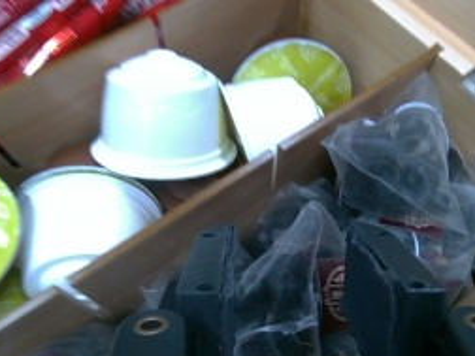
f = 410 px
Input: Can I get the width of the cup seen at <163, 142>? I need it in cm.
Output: 4.2 cm
